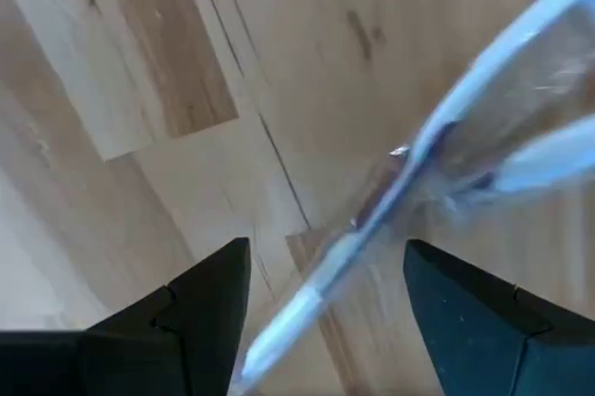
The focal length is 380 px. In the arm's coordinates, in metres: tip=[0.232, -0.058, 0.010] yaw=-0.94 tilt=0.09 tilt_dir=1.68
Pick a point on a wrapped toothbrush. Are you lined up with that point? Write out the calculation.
Wrapped toothbrush: pixel (406, 206)
Where the gripper would land: (326, 237)
Gap right in the image ≈ 0.026 m
Gap up in the image ≈ 0.012 m
Image right, in the arm's axes = (cos(yaw), sin(yaw)) = (cos(-0.94), sin(-0.94)) = (0.590, -0.808)
Image up, in the arm's axes = (-sin(yaw), cos(yaw)) = (0.808, 0.590)
Move = gap right × image right + gap up × image up = 0.026 × (0.590, -0.808) + 0.012 × (0.808, 0.590) = (0.025, -0.014) m
New position = tip + move = (0.232, -0.058) + (0.025, -0.014) = (0.257, -0.072) m
Length of the move = √(0.025² + (-0.014)²) = 0.029 m
Lined up (within 0.02 m)? 0.029 ≥ 0.02, so no
